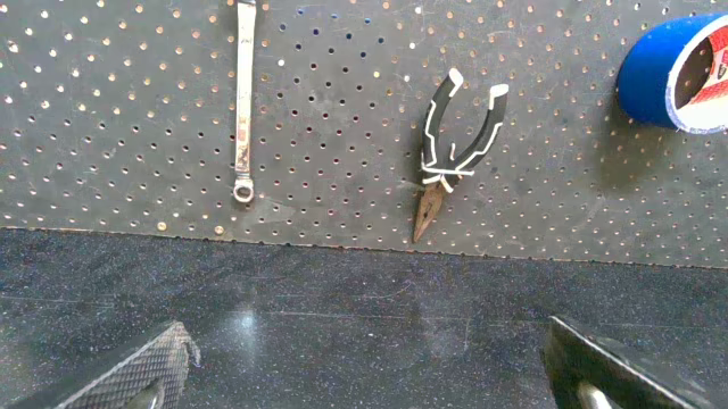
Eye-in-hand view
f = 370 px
Depth to the blue tape located at (672, 72), please. In inches, please.
11.0 in
In this wrist-cam shot, is the wrench located at (243, 102) on the left or the right side of the fingers?
Left
I need to know whether the black-and-white pliers located at (452, 148) is less than 5 in from the hand's fingertips. Return a boolean.
False
What distance is the wrench located at (243, 102) from the camera at in inches?
11.7 in
